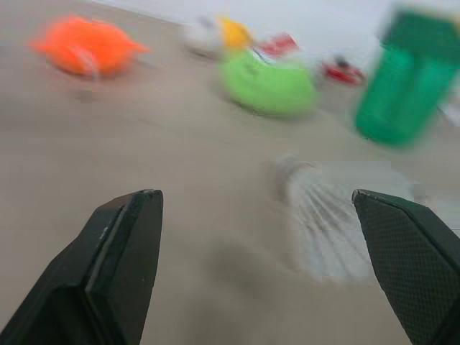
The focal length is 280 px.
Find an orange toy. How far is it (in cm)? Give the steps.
Location: (83, 47)
Opposite edges: (84, 74), (96, 20)
Span in the image = sqrt((96 - 84)**2 + (74 - 20)**2) = 55 px
Real span ~ 5.4 cm
Distance from the camera = focal length * real span / span in the image = 280 * 5.4 / 55 = 27.5 cm
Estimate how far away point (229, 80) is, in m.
0.302
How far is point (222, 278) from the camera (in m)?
0.127
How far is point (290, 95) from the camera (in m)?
0.289
